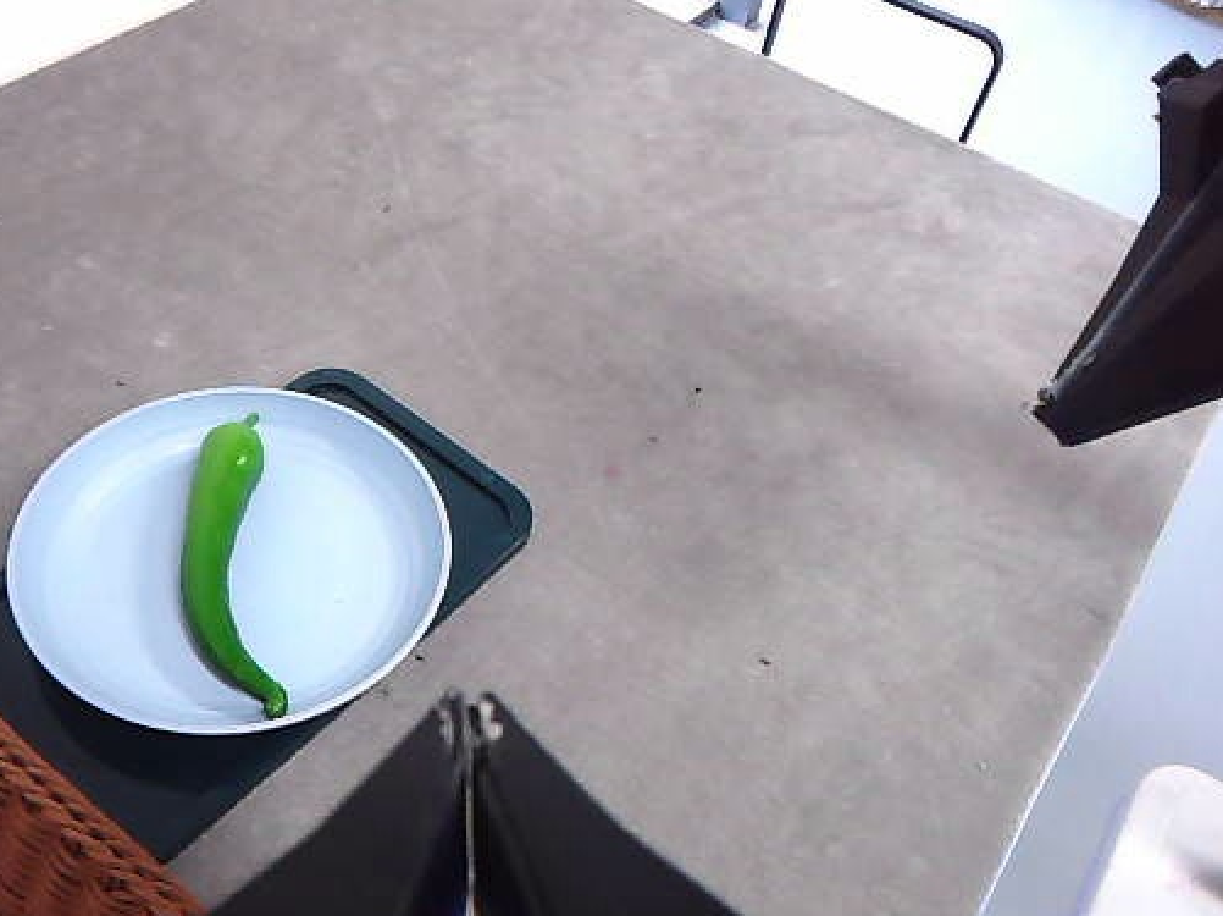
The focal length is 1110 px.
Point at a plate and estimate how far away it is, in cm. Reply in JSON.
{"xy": [340, 565], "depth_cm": 53.8}
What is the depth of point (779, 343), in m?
0.673
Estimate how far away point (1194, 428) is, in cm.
65.4
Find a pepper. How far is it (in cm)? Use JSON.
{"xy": [225, 475], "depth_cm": 53.7}
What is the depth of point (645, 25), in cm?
90.5
